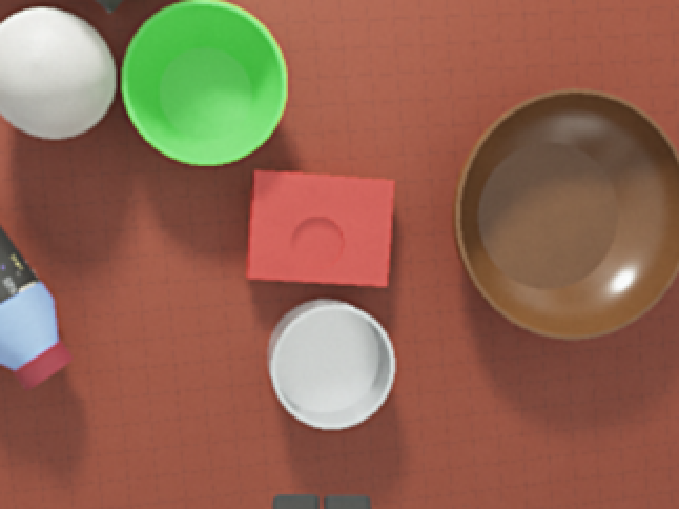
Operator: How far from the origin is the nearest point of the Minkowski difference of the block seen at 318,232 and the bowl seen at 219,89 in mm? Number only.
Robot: 15
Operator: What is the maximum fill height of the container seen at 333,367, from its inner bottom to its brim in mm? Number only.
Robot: 28
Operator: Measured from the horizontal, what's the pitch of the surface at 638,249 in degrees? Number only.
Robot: 41
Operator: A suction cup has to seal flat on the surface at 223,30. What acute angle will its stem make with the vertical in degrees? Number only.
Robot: 63
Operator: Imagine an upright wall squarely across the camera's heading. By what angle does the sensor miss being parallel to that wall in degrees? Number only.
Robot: 79
